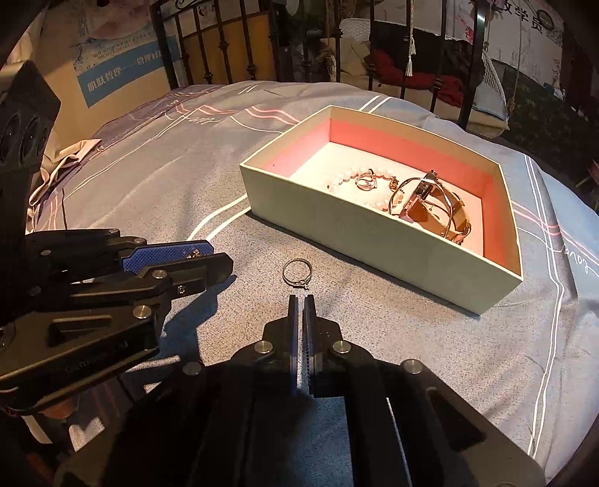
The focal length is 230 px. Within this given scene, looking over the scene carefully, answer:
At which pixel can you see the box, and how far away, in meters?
(374, 239), 0.129 meters

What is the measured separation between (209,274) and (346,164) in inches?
7.00

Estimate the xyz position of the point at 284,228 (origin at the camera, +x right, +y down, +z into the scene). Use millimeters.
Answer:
(-11, -10, 171)

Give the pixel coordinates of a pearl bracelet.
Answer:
(349,177)

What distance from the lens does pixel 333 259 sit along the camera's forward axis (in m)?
0.153

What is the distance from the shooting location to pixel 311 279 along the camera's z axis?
14.4 cm

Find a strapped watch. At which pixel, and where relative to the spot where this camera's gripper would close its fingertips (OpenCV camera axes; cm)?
[423, 203], offset (8.9, -6.5, 2.0)

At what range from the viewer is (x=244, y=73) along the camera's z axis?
71.3 centimetres

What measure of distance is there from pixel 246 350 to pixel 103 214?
0.851 feet

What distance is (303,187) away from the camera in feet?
0.432

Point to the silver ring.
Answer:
[297,274]

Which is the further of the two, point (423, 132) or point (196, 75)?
point (196, 75)

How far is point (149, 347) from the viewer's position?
6.2 centimetres

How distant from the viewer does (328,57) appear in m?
0.947

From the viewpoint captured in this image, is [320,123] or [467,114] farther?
[467,114]

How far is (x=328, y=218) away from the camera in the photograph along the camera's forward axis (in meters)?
0.139

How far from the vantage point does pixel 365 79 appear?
100.3 centimetres

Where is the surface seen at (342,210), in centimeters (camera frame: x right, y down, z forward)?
(2.4, -1.8, 12.7)

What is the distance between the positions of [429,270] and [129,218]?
262 millimetres

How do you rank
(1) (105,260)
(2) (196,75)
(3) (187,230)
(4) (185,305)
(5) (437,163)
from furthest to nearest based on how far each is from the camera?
(2) (196,75), (5) (437,163), (3) (187,230), (4) (185,305), (1) (105,260)

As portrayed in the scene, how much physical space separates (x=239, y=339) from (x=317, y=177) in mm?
160
